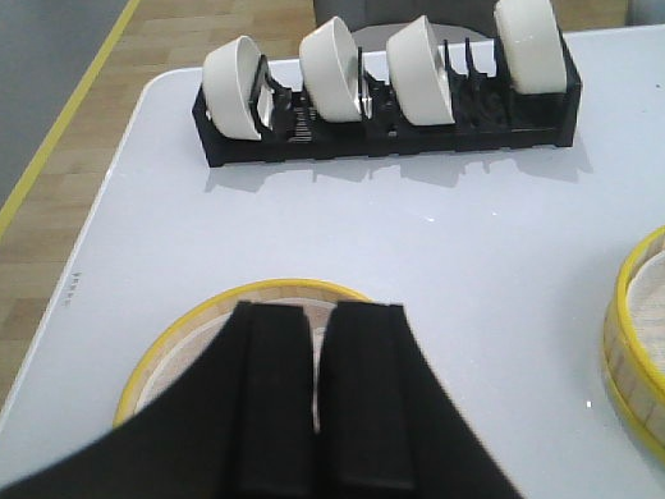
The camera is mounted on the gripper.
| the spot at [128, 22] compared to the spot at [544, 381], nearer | the spot at [544, 381] |
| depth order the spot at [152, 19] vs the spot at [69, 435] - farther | the spot at [152, 19] |
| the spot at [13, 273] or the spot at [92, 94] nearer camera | the spot at [13, 273] |
